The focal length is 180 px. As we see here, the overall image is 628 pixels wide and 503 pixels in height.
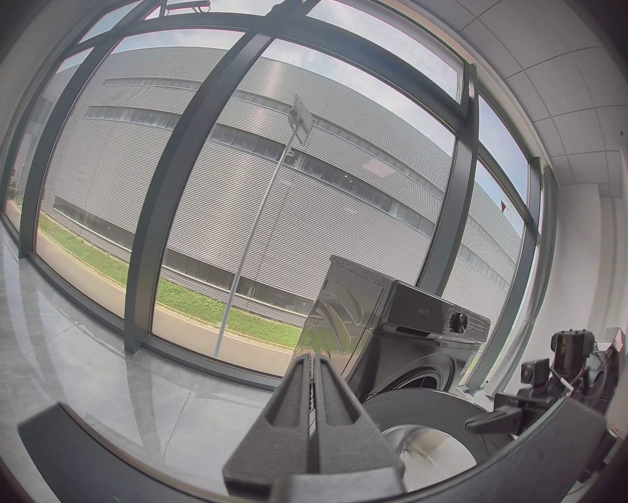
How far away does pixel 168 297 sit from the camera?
0.79 metres

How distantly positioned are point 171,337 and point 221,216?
74.3 centimetres

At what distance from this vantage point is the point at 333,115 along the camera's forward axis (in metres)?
0.89

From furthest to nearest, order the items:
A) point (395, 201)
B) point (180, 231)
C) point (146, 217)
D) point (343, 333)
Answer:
1. point (395, 201)
2. point (180, 231)
3. point (146, 217)
4. point (343, 333)

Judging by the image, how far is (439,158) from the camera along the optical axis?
1.06 metres

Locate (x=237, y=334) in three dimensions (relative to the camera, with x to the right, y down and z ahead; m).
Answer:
(-0.407, 0.441, 0.884)

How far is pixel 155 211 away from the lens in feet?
2.06

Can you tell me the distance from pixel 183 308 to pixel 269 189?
76.5cm

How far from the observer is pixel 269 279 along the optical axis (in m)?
0.89

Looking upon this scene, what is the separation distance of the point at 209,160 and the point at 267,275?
0.65 meters

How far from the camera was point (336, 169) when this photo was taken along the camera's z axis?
0.92m

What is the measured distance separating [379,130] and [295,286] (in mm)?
1013

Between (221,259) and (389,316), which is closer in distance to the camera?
(389,316)

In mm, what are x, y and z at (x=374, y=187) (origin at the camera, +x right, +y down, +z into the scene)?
(332, -357, 970)

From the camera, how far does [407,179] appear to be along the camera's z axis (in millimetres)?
1011

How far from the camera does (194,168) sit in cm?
77.3

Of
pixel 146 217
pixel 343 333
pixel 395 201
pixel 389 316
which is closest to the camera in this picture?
pixel 389 316

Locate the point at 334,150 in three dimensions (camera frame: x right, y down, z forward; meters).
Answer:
(0.110, -0.537, 0.908)

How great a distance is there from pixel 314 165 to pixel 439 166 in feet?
2.89

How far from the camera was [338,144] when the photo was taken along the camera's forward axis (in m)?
0.91

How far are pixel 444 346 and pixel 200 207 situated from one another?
1.12 metres

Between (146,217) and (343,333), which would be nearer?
(343,333)

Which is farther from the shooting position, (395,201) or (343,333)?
(395,201)
